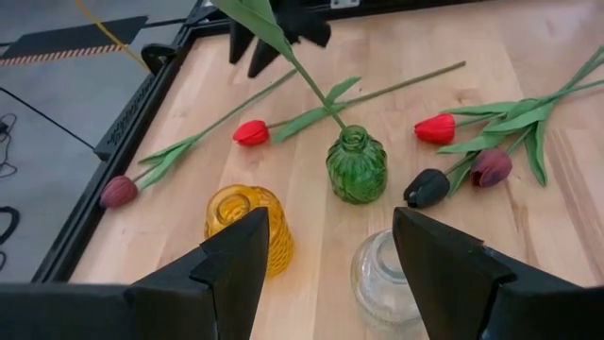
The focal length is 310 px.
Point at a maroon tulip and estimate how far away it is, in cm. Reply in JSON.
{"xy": [492, 166], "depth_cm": 29.5}
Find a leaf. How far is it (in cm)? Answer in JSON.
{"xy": [344, 85], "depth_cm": 40.3}
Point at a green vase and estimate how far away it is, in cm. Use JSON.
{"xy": [357, 156], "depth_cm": 30.1}
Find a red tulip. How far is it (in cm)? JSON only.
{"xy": [435, 128], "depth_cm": 34.4}
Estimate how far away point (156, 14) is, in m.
2.748
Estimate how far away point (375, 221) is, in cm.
32.4
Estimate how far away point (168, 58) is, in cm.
56.5
